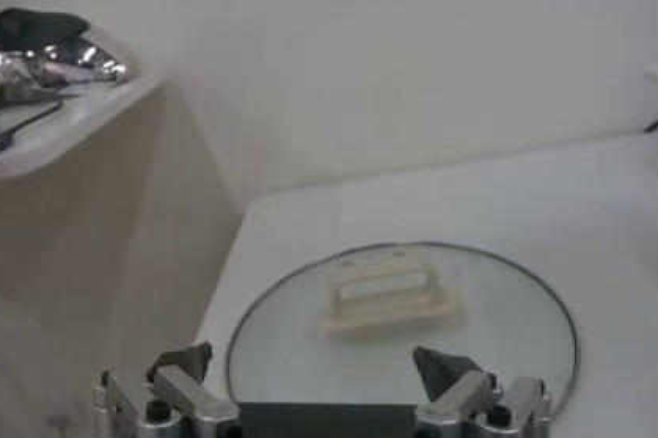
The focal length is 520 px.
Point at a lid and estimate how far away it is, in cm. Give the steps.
Position in the image: (388, 299)
Edges: (242, 320), (573, 328)
Apparent span = sqrt((573 - 242)**2 + (328 - 320)**2) = 331 px
Real span ~ 28.4 cm
Depth = focal length * real span / apparent span = 520 * 28.4 / 331 = 44.6 cm
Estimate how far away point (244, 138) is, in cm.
73.3
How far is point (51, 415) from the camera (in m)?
1.066
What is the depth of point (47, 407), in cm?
105.2
